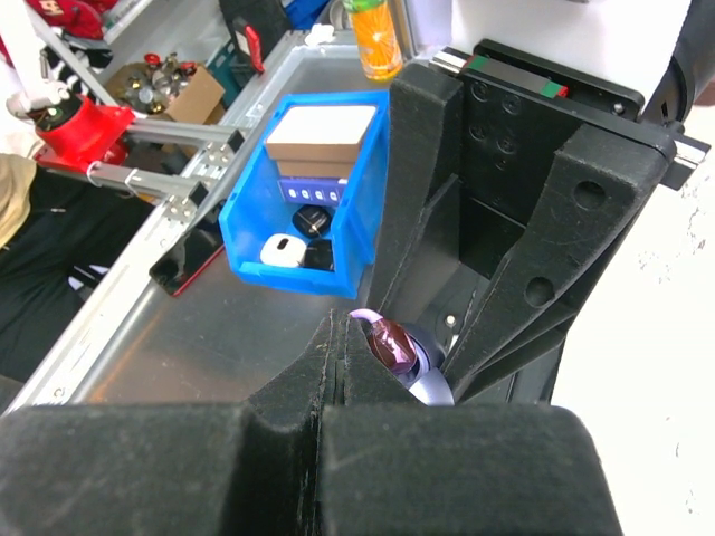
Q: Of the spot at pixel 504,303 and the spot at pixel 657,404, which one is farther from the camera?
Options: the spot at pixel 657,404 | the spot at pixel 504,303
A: the spot at pixel 657,404
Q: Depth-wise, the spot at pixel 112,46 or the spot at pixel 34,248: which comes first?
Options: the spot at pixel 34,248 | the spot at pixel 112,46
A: the spot at pixel 34,248
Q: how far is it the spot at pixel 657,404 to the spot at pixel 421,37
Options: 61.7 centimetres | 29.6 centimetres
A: 61.7 centimetres
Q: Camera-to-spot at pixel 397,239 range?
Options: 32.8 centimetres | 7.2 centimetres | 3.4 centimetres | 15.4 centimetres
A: 15.4 centimetres
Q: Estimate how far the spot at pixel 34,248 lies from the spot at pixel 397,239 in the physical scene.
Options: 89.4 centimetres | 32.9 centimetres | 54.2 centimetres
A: 89.4 centimetres
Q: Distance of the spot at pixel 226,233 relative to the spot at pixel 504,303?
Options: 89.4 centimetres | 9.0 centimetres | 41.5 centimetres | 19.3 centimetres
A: 41.5 centimetres
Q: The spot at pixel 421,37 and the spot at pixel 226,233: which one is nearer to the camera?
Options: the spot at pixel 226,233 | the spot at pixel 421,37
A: the spot at pixel 226,233
